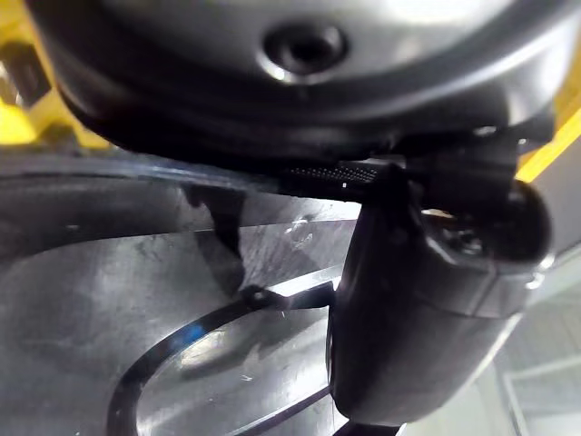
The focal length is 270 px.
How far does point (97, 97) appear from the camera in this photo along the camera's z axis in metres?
0.045

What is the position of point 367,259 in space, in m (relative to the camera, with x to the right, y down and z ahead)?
(0.014, 0.006, 0.058)

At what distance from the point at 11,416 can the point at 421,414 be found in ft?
0.363

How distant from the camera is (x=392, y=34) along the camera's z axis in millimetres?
44

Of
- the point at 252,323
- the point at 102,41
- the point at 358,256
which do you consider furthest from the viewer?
the point at 252,323

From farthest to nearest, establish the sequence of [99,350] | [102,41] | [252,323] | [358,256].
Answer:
[252,323] → [99,350] → [358,256] → [102,41]

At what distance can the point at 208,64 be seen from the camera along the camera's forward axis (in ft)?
0.143

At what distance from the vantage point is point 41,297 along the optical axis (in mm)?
64

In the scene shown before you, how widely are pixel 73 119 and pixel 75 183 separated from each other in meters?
0.012

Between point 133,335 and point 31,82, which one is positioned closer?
point 31,82

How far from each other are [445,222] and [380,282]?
17 millimetres

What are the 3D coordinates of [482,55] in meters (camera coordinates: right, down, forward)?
(0.029, -0.028, 0.042)

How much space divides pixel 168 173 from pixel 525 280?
7.2 centimetres

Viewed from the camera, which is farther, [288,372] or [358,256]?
[288,372]

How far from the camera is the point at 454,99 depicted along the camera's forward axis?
0.151 feet

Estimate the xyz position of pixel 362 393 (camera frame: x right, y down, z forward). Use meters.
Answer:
(0.015, 0.041, 0.068)

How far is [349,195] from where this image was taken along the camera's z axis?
7.1cm

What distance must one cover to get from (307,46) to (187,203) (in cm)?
4.7

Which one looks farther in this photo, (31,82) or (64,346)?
(64,346)

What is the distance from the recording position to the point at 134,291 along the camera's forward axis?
0.085m

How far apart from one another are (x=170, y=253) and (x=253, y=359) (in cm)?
8.9

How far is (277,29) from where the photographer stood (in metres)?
0.043

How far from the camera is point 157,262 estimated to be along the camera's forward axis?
3.23 inches
